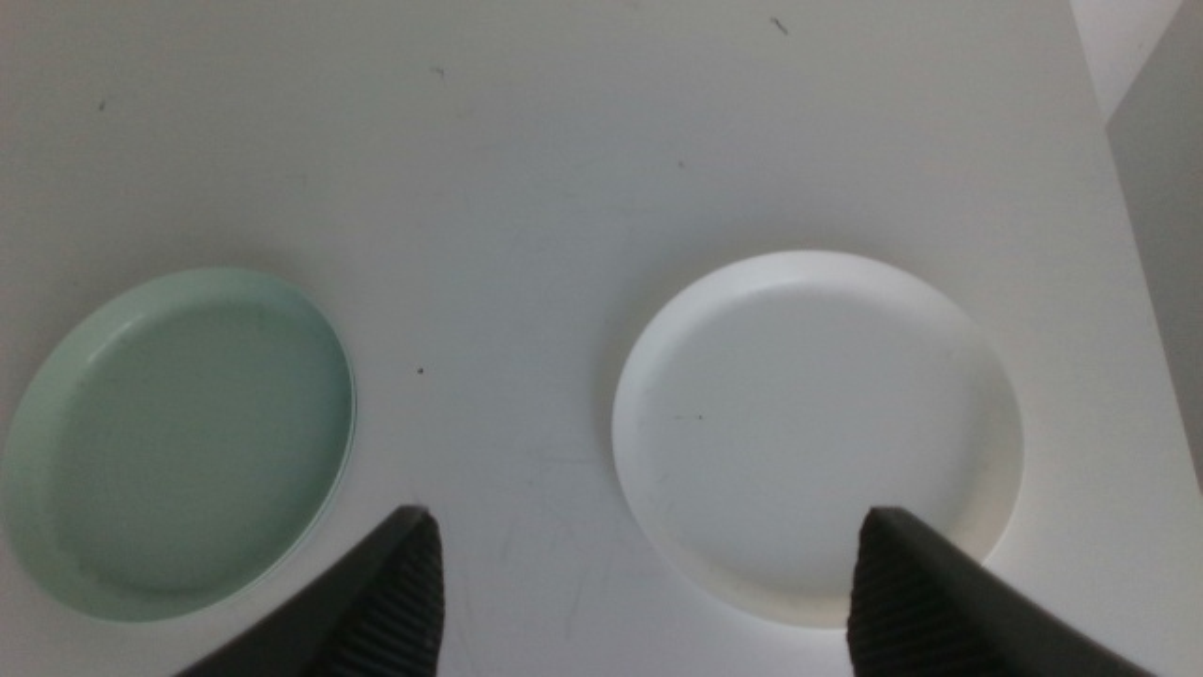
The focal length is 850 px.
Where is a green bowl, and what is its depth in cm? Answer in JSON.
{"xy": [179, 442], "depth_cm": 45.3}
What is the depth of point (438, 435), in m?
0.445
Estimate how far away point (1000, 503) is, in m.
0.386
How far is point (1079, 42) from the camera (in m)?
0.490
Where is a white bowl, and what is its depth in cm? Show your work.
Position in the image: (820, 433)
Endpoints: (636, 518), (988, 348)
Apparent span = √((988 − 636)² + (518 − 348)²) = 391 px
Real span ≈ 18.8 cm
Depth = focal length × real span ÷ apparent span = 850 × 18.8 ÷ 391 = 40.9 cm
